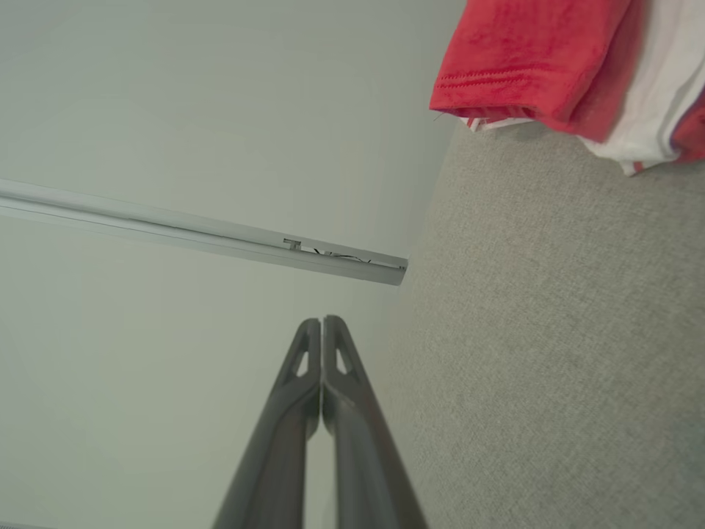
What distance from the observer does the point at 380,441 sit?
6.3cm

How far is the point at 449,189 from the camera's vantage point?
365mm

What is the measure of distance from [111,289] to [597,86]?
0.81 meters

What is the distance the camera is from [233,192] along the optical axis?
2.173 ft

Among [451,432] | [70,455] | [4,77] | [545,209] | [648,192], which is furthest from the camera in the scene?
[70,455]

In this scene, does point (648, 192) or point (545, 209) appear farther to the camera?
point (545, 209)

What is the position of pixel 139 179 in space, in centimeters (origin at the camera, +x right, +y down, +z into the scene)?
(-38.8, -15.6, 63.6)

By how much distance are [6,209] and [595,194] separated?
2.853 ft

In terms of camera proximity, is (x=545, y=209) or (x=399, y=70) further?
(x=399, y=70)

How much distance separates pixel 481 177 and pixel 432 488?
240 millimetres

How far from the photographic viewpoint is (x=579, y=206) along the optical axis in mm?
199

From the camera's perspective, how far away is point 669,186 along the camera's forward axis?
15.7 cm

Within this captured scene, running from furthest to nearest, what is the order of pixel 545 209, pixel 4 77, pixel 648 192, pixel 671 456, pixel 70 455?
1. pixel 70 455
2. pixel 4 77
3. pixel 545 209
4. pixel 648 192
5. pixel 671 456

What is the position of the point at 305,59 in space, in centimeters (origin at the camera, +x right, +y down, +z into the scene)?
(-7.7, -32.9, 60.3)

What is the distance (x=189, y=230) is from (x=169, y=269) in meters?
0.10

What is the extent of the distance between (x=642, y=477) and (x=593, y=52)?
16.2 cm

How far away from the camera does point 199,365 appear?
77.7cm

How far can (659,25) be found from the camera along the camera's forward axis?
0.14 m

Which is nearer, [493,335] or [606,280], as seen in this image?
[606,280]

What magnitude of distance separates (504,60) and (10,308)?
0.96 metres

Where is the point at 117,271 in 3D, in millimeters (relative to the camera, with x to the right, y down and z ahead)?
(-474, 13, 686)

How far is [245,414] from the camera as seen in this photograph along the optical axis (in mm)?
833

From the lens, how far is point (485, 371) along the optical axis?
23.4 centimetres
